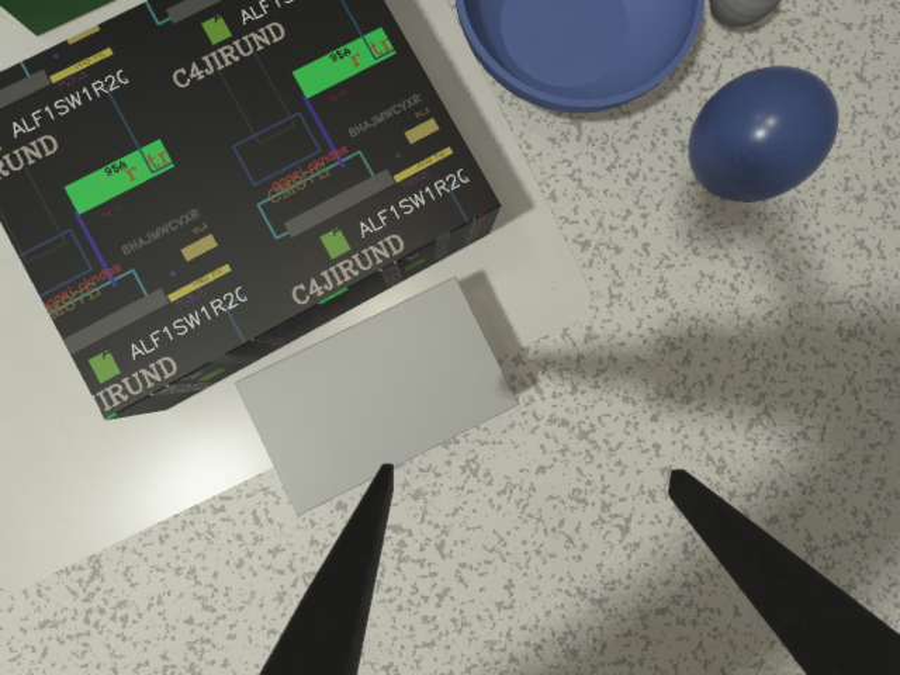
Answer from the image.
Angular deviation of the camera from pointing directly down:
4°
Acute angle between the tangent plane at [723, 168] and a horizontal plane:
77°
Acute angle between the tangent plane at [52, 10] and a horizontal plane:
90°
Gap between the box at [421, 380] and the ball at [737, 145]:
14.7 cm
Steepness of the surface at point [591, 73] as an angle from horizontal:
2°
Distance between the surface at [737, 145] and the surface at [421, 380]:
19.5 cm
